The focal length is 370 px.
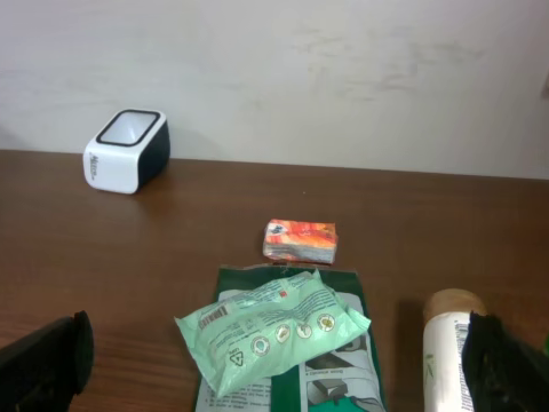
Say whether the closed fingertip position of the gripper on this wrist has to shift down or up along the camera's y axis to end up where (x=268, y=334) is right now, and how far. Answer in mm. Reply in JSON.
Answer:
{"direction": "down", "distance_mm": 54}

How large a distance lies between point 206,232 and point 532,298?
34.4 cm

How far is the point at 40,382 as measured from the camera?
0.078 meters

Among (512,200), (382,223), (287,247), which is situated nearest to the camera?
(287,247)

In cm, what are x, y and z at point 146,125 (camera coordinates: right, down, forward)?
(-18.7, -11.8, 54.0)

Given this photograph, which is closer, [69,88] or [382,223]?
[382,223]

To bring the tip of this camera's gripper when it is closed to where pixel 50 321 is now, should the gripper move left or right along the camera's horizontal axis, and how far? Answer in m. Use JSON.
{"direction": "left", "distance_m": 0.194}

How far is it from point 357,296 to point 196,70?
415 mm

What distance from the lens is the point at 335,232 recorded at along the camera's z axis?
44.8 centimetres

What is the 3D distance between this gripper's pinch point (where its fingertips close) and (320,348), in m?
0.184

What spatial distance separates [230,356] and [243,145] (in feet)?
1.393

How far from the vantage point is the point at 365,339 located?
0.973ft

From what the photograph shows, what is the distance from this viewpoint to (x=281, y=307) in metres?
0.283

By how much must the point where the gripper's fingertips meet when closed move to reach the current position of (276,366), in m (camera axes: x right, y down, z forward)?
(0.003, 0.076, 0.161)

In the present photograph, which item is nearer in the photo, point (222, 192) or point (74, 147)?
point (222, 192)

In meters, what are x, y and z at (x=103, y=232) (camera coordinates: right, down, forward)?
(-0.203, 0.032, 0.437)

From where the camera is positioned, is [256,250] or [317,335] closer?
[317,335]

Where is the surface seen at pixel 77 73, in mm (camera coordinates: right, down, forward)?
(-317, -212, 586)

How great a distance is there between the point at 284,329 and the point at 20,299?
10.15 inches

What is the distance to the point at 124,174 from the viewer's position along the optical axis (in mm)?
504

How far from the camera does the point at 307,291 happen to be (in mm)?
293

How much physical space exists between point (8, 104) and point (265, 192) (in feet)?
1.572

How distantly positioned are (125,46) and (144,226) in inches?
11.68

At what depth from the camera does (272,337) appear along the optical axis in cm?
25.5

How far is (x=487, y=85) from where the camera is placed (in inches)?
21.09

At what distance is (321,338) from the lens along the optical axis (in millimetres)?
263

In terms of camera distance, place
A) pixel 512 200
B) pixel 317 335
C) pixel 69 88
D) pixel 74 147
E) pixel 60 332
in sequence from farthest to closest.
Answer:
pixel 74 147, pixel 69 88, pixel 512 200, pixel 317 335, pixel 60 332
